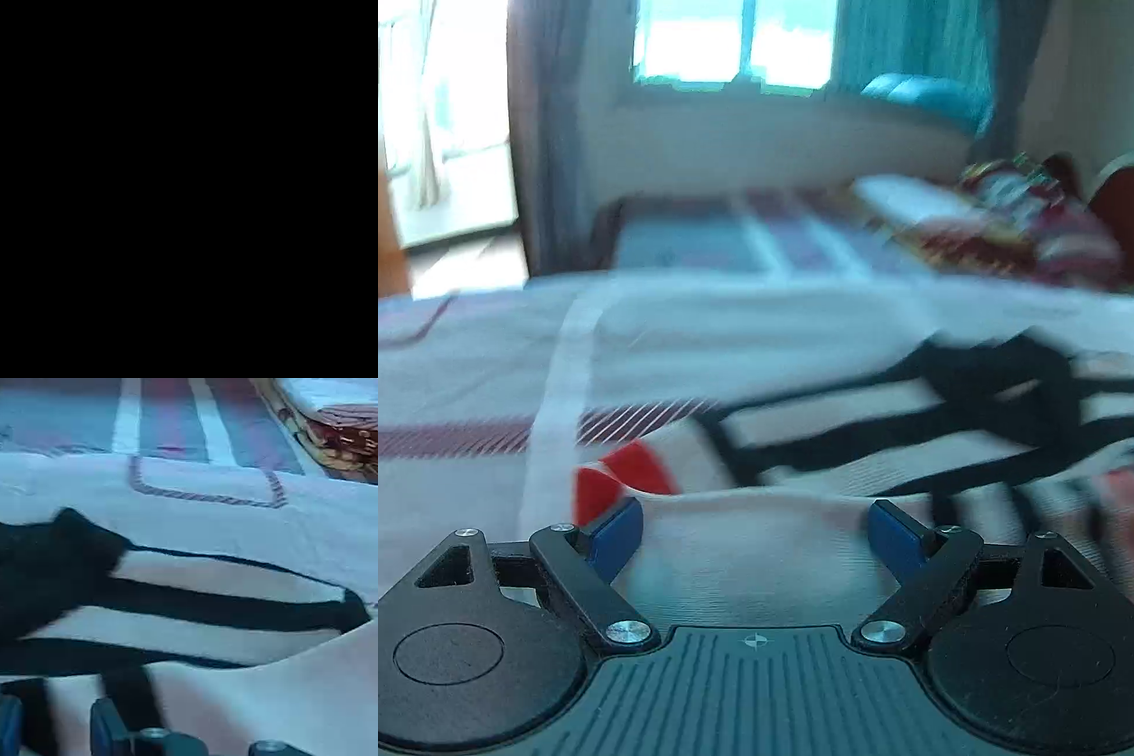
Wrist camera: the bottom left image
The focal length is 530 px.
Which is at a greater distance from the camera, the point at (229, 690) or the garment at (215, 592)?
garment at (215, 592)
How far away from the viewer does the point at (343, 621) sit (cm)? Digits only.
24.8
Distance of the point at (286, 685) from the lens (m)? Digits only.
0.209
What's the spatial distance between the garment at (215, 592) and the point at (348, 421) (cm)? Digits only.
106.2
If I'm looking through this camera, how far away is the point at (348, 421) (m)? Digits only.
1.187
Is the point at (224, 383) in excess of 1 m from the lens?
yep
